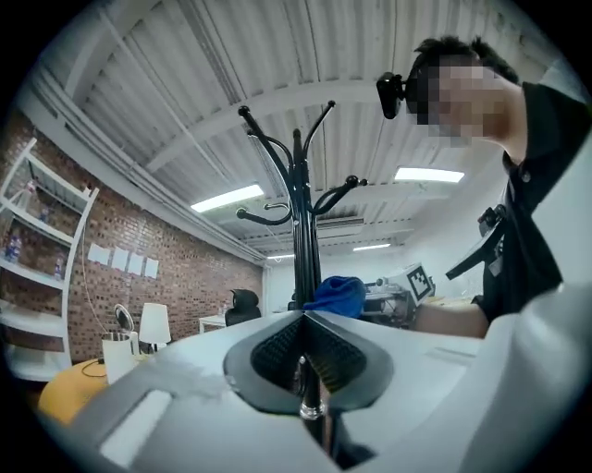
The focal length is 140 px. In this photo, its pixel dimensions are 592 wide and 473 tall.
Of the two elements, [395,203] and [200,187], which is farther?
[395,203]

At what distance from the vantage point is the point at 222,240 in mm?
3301

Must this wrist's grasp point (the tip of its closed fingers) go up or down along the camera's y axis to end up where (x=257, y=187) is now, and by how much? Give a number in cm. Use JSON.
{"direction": "up", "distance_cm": 68.4}

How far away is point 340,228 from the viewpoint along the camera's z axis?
3.301 m

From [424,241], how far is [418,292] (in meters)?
4.275

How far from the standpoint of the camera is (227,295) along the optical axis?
3.405 metres

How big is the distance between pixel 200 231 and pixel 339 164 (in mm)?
3054

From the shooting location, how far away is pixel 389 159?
1.785 metres

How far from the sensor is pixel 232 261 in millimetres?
3850

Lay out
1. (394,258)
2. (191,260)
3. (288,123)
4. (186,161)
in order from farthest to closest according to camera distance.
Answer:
(394,258) > (191,260) > (186,161) > (288,123)

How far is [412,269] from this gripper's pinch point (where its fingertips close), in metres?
0.224

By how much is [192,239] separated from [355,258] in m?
4.618

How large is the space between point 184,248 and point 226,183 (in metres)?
1.544

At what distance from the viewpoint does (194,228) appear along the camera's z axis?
2.536 metres

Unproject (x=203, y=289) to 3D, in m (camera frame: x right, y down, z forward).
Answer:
(-2.195, 1.064, 2.635)

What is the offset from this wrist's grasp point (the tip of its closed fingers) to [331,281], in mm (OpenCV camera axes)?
(37, 7, 95)

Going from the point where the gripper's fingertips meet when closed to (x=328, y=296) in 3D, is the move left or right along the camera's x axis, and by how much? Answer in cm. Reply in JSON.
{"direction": "right", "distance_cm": 2.9}

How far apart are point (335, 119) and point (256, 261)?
4.811 metres

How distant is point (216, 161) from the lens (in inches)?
65.02

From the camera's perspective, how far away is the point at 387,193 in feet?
7.357

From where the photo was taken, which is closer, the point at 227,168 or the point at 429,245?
the point at 227,168

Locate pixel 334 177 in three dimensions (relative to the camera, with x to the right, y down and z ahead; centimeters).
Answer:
(54.4, -107.9, 219.5)

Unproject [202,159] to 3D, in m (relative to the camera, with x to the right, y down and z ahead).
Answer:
(-1.419, -1.177, 1.567)

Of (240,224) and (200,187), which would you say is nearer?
(200,187)

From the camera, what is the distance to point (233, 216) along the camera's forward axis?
2.659 meters

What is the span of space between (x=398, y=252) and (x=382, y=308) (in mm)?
5198

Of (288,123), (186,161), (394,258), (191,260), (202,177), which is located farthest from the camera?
(394,258)
